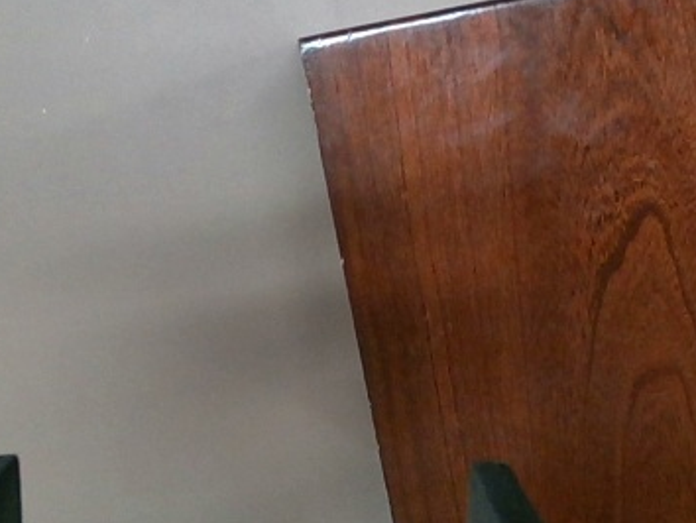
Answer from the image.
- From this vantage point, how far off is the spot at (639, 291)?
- 0.405 m
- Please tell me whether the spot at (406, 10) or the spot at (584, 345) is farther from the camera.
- the spot at (406, 10)
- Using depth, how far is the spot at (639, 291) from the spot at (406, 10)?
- 0.274 m
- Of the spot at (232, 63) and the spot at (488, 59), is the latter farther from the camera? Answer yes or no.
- no
